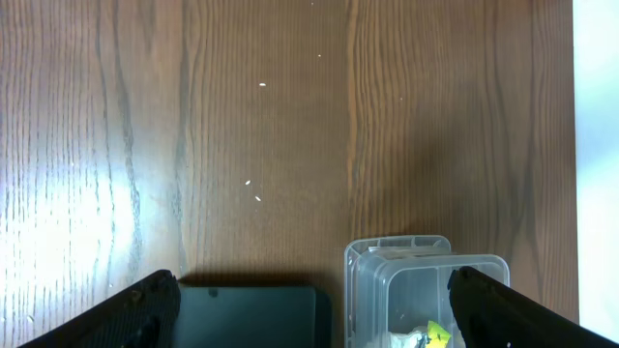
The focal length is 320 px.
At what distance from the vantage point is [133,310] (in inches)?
2.89

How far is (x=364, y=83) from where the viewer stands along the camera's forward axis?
0.40 m

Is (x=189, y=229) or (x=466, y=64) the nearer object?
(x=189, y=229)

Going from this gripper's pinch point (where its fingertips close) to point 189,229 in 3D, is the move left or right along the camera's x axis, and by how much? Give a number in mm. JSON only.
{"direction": "left", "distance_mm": 134}

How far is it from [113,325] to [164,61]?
13.51 inches

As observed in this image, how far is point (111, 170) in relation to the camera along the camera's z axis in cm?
33.1

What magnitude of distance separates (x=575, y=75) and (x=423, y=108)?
0.839 ft

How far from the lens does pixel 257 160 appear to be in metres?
0.36

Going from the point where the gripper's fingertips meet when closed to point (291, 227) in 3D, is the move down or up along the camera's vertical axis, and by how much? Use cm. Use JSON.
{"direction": "down", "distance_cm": 2.9}

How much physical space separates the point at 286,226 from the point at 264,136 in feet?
0.36

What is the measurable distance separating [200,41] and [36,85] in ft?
0.56

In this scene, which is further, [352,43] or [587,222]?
[587,222]

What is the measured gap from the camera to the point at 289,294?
0.36 meters

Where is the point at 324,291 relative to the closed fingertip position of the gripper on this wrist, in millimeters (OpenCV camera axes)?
(17, 107, 282)

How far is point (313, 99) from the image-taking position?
382 millimetres

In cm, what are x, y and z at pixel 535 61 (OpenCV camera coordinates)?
(32.8, -16.6, 45.5)

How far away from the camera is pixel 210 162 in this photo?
0.35 metres

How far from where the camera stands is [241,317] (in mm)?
352

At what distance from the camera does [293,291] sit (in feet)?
1.20

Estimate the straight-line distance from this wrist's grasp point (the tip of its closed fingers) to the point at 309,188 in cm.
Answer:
28.2

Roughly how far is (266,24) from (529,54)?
0.38 metres

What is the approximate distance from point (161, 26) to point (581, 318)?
2.230 feet

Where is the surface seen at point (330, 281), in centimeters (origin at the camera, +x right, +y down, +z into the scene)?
(2.3, 12.9, 37.9)

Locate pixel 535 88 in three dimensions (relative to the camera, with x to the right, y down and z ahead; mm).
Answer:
(327, -126, 453)

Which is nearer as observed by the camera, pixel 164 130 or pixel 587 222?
pixel 164 130
